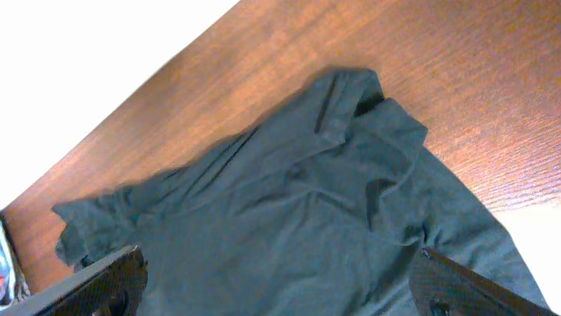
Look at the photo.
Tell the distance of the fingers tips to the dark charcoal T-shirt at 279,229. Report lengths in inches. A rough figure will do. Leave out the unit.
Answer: 12
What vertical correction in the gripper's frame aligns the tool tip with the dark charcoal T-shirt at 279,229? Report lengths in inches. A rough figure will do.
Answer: down 7
